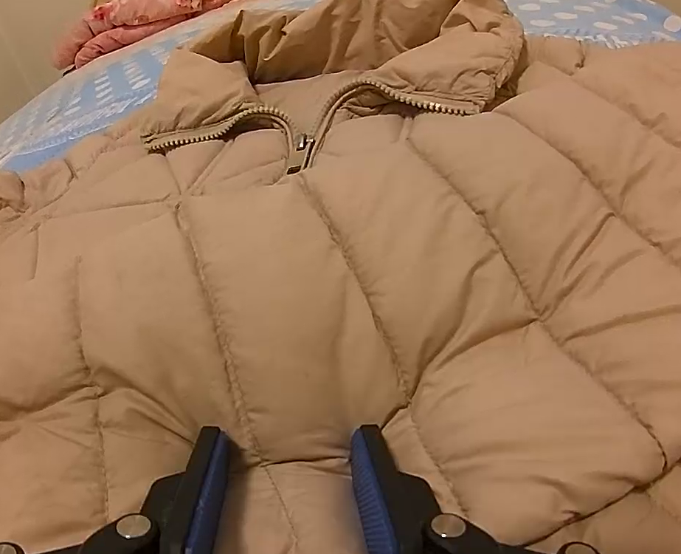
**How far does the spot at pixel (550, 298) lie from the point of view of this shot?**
approximately 11.7 cm

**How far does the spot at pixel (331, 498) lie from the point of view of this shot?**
approximately 9.8 cm

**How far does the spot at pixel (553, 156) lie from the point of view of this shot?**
approximately 15.0 cm

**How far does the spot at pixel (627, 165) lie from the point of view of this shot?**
approximately 14.0 cm

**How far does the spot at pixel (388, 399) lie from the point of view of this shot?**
approximately 11.3 cm

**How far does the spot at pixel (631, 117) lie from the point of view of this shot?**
approximately 15.1 cm

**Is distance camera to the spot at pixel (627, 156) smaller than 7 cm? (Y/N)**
N

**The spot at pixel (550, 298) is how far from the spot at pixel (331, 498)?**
approximately 7.9 cm

